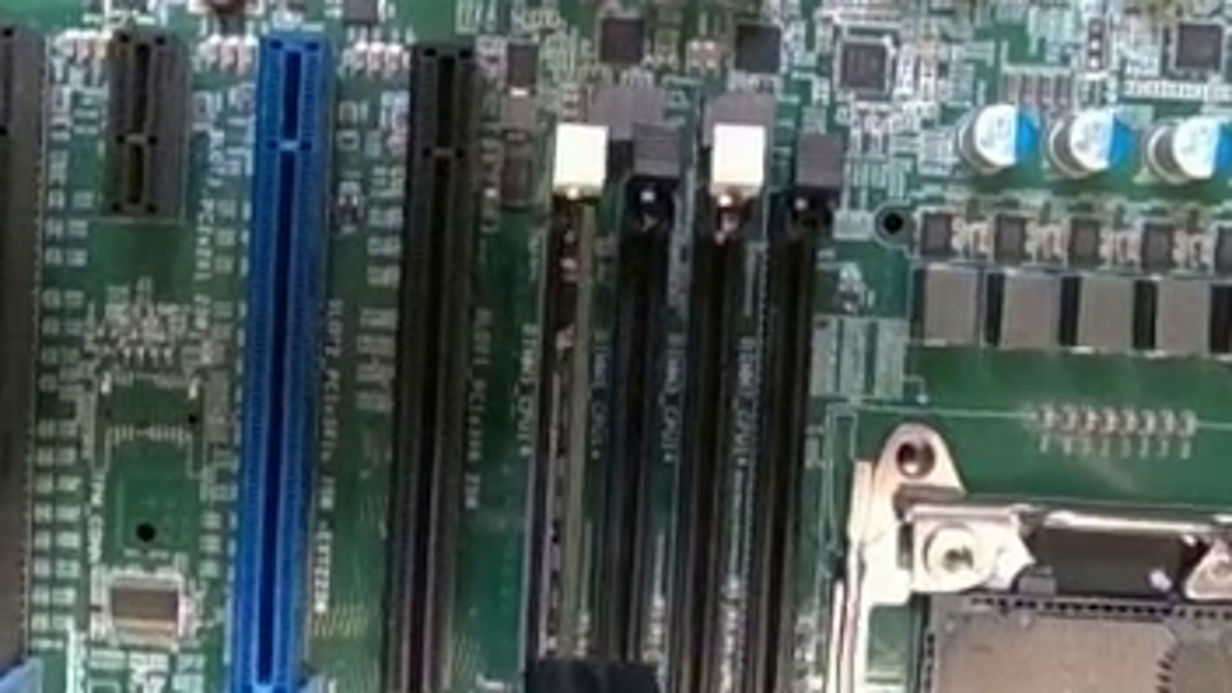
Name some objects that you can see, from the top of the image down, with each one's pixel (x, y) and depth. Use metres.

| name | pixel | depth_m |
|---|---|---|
| black expansion slot | [148, 71] | 0.185 |
| black memory slot | [642, 243] | 0.188 |
| black memory slot | [554, 554] | 0.192 |

